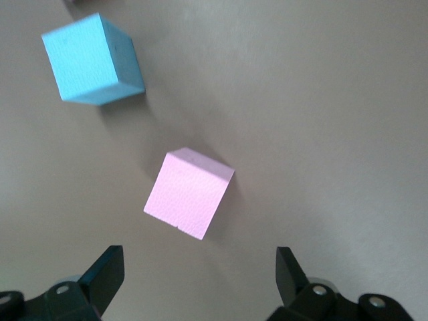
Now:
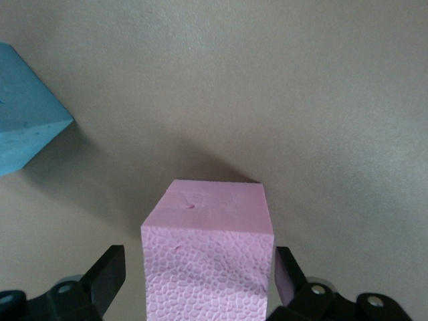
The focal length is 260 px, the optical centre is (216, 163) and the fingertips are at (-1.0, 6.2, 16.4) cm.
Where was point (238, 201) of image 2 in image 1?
[217, 167]
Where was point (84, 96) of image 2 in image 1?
[157, 80]
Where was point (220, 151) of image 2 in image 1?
[217, 144]
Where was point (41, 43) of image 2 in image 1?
[148, 44]
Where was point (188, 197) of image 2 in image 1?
[192, 156]
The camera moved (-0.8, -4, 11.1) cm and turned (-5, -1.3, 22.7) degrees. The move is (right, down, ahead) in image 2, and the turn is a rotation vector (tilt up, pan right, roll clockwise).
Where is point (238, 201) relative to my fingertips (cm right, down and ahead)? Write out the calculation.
Match in image 1: (217, 167)
Lens distortion: small
Without the rotation = (217, 167) rotated by (5, 1.3, -22.7) degrees = (220, 143)
Disparity in y = 143 - 201 = -58 px
Pixels from centre = 143 - 163 = -20 px
Depth = (focal length * move down - pixels from centre * move ahead) / disparity = (260 * (-4) - (-20) * 11.1) / (-58) = (-1040 - (-222)) / (-58) = -818 / (-58) = 14.1 cm
Right of the camera = (x - centre x) * depth / focal length = (238 - 216) * 14.1 / 260 = 1.2 cm
Down from the camera = (y - centre y) * depth / focal length = (201 - 163) * 14.1 / 260 = 2.1 cm
Offset = (right, down, depth) - fingertips = (1.2, 2.1, 14.1) - (-1.0, 6.2, 16.4) = (2.2, -4.1, -2.3) cm
Between the fingers? no
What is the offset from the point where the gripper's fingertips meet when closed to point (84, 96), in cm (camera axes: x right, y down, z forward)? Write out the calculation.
Match in image 1: (157, 80)
Lens distortion: small
Without the rotation = (157, 80) rotated by (5, 1.3, -22.7) degrees = (129, 85)
Disparity in x = 129 - 84 = 45 px
Pixels from centre = 129 - 216 = -87 px
Depth = (focal length * move right - pixels from centre * move ahead) / disparity = (260 * (-0.8) - (-87) * 11.1) / 45 = (-208 - (-965.7)) / 45 = 757.7 / 45 = 16.8 cm
Right of the camera = (x - centre x) * depth / focal length = (84 - 216) * 16.8 / 260 = -8.5 cm
Down from the camera = (y - centre y) * depth / focal length = (96 - 163) * 16.8 / 260 = -4.3 cm
Offset = (right, down, depth) - fingertips = (-8.5, -4.3, 16.8) - (-1.0, 6.2, 16.4) = (-7.5, -10.5, 0.4) cm
Between the fingers? no
